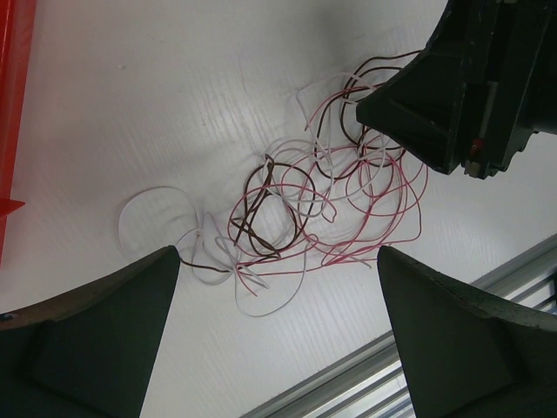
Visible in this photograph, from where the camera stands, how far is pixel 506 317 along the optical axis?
70mm

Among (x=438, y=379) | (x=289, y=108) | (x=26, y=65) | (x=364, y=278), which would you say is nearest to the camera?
(x=438, y=379)

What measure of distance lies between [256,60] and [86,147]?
0.432ft

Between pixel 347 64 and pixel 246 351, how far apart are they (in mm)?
256

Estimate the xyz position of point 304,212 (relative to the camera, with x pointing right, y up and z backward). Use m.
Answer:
(0.029, 0.005, -0.281)

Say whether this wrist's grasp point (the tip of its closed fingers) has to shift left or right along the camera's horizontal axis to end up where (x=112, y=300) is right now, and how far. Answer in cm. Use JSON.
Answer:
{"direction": "left", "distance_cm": 4.1}

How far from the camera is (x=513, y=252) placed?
0.360m

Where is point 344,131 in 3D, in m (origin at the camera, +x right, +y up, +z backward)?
(0.060, 0.071, -0.270)

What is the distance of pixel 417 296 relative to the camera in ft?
0.345

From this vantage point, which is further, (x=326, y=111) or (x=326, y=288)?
(x=326, y=288)

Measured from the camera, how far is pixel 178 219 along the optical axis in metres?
0.257

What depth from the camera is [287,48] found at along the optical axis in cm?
24.3

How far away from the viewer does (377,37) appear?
0.845ft

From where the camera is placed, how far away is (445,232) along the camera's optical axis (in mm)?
326

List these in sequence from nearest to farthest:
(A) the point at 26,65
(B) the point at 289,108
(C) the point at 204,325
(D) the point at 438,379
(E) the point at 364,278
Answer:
1. (D) the point at 438,379
2. (A) the point at 26,65
3. (B) the point at 289,108
4. (C) the point at 204,325
5. (E) the point at 364,278

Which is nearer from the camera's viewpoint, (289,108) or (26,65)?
(26,65)

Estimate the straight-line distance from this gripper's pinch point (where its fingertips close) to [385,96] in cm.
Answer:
12.2

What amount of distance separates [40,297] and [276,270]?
177mm

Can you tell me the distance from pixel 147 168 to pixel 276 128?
0.099m

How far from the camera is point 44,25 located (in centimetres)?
20.5

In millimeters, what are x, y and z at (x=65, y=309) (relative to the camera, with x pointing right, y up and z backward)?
(-48, -22, -81)

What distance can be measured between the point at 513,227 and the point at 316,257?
0.227 m

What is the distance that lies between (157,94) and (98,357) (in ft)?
0.624

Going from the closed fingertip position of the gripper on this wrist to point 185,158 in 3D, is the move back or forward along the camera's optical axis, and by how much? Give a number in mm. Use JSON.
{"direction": "forward", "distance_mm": 97}

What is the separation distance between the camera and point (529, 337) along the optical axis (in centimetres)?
5.7

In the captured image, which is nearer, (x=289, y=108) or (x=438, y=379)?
(x=438, y=379)

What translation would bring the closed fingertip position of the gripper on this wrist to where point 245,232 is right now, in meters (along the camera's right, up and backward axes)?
(-0.017, 0.006, -0.123)
